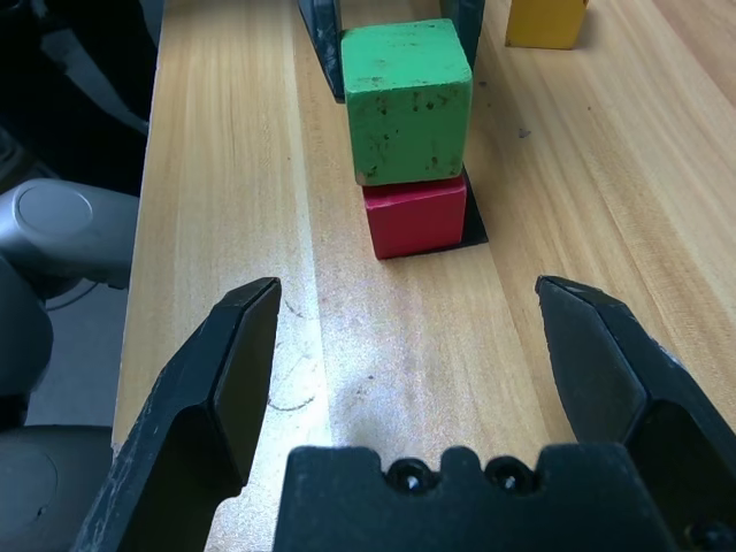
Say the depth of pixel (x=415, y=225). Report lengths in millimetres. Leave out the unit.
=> 185
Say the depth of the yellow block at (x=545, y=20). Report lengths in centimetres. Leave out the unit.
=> 24.4
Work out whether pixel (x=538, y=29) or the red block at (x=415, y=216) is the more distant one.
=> pixel (x=538, y=29)
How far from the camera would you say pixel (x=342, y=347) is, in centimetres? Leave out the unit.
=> 18.7
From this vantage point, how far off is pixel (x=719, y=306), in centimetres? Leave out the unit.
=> 17.6
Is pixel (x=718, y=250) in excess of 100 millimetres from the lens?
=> Yes
